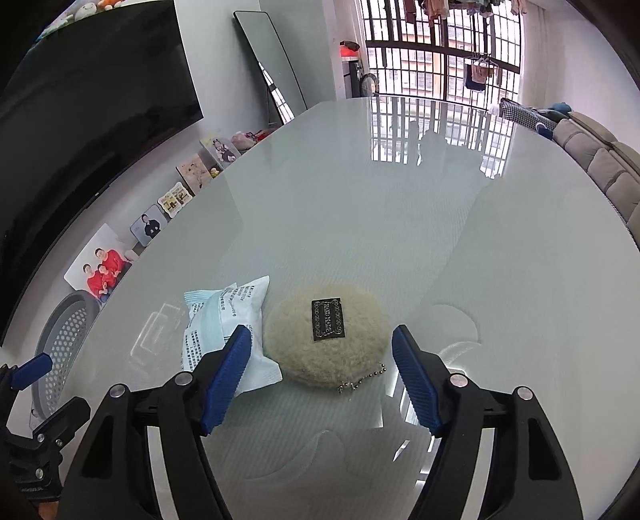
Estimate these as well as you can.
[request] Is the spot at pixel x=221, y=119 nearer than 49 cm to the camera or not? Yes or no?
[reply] No.
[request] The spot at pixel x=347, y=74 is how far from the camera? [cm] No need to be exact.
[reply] 199
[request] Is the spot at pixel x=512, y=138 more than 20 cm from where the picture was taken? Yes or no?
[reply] Yes.
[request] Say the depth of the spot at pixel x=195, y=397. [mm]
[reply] 64
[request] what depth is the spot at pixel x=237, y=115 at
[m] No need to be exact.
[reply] 1.34
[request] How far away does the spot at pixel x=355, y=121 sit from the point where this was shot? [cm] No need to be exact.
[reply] 46
